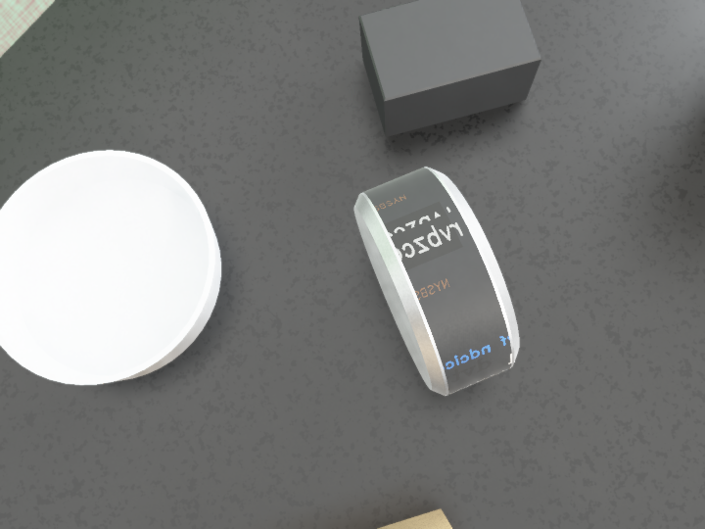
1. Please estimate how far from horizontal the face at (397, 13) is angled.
0°.
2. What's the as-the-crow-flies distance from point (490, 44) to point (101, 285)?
21 centimeters.
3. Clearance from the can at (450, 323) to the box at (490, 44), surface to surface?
4 centimeters.
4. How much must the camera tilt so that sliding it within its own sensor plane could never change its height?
14°.
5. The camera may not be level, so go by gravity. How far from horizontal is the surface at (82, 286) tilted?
0°.
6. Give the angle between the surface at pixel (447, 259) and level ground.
5°.
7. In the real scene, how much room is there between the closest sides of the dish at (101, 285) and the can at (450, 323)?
6 centimeters.
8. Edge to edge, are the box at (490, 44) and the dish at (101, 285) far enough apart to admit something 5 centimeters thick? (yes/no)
Yes.
